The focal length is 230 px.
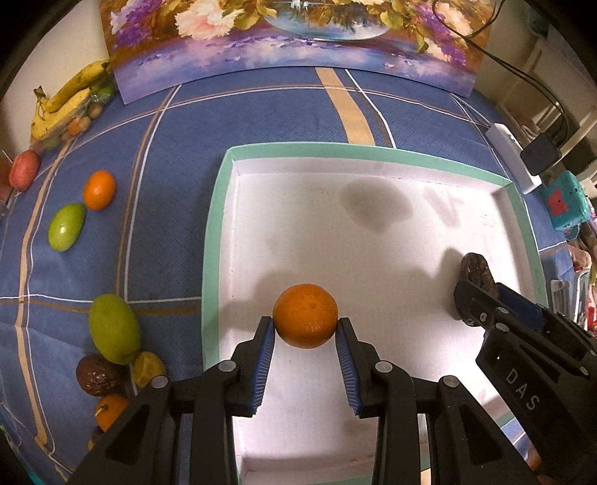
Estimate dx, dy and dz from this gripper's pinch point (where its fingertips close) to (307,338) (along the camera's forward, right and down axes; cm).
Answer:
(-2.3, 0.3, 0.2)

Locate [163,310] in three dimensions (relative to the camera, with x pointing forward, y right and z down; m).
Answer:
(0.136, -0.096, 0.034)

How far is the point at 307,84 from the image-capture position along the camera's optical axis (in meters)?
0.211

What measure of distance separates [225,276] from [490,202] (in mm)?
272

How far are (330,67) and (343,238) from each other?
27.0 centimetres

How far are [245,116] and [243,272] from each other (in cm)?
15.6

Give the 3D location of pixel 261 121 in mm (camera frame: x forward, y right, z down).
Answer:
(185, -38, -134)

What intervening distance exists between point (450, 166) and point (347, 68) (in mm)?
217

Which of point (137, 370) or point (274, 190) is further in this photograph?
point (274, 190)

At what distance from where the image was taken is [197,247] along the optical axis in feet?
0.493

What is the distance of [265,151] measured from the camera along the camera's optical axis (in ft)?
0.485

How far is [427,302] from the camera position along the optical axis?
14.7 centimetres

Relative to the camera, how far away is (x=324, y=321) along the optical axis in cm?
10.8

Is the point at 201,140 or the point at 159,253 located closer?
the point at 159,253

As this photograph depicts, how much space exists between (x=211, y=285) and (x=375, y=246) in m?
0.112

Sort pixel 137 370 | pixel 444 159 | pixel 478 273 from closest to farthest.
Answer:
pixel 137 370, pixel 478 273, pixel 444 159

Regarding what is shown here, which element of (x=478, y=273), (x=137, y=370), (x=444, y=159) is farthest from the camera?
(x=444, y=159)

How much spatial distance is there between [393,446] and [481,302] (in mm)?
128

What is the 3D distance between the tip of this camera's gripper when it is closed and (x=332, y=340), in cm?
2.5

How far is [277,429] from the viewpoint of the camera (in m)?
0.118

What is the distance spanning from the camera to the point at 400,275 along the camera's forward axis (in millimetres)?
152

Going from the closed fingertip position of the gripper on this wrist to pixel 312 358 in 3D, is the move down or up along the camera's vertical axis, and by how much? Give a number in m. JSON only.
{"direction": "down", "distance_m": 0.025}

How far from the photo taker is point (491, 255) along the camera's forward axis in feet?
0.538

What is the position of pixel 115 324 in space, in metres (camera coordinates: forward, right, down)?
(0.103, -0.115, 0.038)

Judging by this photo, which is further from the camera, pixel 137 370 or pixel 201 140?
pixel 201 140

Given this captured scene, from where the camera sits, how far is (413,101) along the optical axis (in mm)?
222

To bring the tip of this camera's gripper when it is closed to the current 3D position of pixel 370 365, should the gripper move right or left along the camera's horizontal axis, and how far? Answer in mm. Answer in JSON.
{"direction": "right", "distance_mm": 26}
